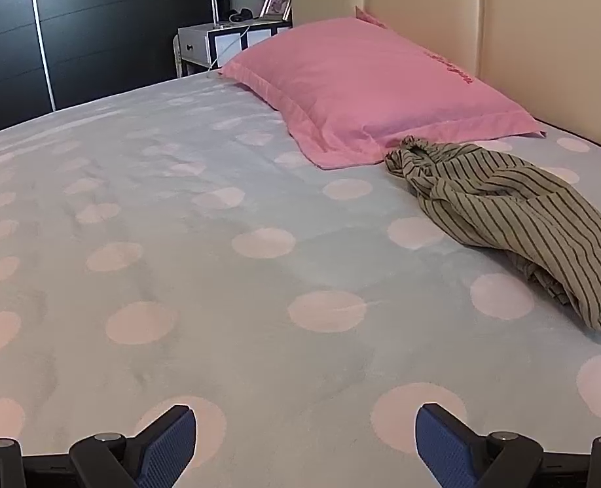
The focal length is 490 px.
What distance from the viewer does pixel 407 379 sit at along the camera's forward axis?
368 mm

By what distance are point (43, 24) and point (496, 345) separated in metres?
2.342

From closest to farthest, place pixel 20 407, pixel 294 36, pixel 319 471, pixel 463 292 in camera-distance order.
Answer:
pixel 319 471 → pixel 20 407 → pixel 463 292 → pixel 294 36

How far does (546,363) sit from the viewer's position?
0.369 metres

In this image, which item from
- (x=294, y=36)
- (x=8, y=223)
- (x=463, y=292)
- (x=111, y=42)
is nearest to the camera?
(x=463, y=292)

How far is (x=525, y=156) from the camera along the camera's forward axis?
76.5cm

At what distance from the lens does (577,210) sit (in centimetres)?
45.8

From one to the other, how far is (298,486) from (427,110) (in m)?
0.691

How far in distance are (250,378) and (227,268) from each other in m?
0.171

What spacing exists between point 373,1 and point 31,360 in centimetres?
126.6

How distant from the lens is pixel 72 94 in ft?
6.940

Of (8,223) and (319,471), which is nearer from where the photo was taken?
(319,471)

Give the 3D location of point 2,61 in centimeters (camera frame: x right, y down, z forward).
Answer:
(-138.9, -89.6, 188.1)

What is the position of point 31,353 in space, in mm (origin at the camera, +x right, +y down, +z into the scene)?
(-263, 100, 417)

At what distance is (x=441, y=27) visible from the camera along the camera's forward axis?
109.3 cm

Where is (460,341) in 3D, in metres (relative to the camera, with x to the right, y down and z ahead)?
(0.139, 0.082, 0.402)

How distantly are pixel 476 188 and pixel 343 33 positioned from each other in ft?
2.204

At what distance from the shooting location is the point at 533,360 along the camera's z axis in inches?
14.70

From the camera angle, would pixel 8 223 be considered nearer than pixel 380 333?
No

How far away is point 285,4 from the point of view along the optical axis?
1.769m

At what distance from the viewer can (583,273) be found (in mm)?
400

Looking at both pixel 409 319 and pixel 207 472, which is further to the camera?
pixel 409 319

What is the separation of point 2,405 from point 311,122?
69.4cm
